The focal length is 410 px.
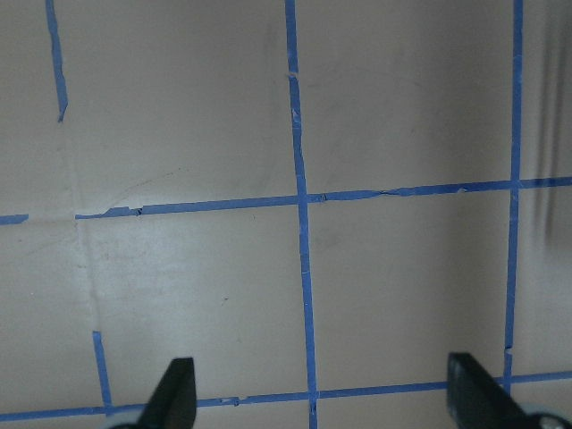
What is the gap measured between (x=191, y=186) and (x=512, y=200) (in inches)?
13.97

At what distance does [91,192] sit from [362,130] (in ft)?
0.98

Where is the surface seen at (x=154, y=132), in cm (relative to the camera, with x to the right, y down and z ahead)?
(-14.5, -8.4, 43.7)

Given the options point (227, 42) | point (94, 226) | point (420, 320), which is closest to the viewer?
point (227, 42)

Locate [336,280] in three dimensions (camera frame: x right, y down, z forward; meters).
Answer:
(0.052, 0.078, 0.471)

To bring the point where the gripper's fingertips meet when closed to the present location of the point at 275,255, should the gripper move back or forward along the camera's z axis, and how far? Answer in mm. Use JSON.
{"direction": "forward", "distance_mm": 304}

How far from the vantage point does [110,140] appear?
1.434 feet

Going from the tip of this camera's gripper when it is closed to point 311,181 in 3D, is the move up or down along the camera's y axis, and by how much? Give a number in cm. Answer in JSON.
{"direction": "up", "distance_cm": 9.3}

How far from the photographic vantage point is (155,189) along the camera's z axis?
44.7 centimetres

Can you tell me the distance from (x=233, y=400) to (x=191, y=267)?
17.2 cm

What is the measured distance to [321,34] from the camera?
0.42 metres

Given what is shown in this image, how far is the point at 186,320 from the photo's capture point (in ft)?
1.56

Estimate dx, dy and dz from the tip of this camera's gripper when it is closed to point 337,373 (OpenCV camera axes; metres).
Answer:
(0.044, 0.132, 0.332)

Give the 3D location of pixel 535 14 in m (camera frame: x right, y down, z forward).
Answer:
(0.254, -0.204, 0.425)

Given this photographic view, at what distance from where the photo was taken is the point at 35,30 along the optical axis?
1.363 ft

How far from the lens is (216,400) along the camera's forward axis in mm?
494

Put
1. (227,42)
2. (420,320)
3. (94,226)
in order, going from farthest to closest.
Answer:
1. (420,320)
2. (94,226)
3. (227,42)

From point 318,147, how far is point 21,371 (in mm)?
432

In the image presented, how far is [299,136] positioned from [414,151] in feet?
0.41

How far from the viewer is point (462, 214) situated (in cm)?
46.1

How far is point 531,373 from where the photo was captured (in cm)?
49.9

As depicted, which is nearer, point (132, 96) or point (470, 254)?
point (132, 96)

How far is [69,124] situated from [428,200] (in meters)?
0.39

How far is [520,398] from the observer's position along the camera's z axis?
0.51 m

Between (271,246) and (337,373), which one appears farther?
(337,373)

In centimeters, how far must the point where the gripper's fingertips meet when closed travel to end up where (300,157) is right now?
30.9
